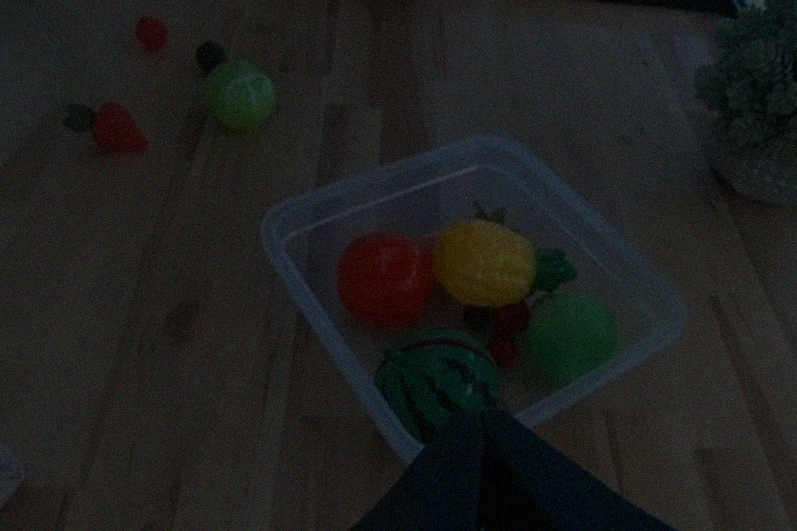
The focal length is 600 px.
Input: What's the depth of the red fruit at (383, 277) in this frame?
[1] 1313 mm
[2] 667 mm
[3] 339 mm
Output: 3
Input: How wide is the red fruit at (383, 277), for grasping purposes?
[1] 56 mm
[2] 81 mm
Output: 1
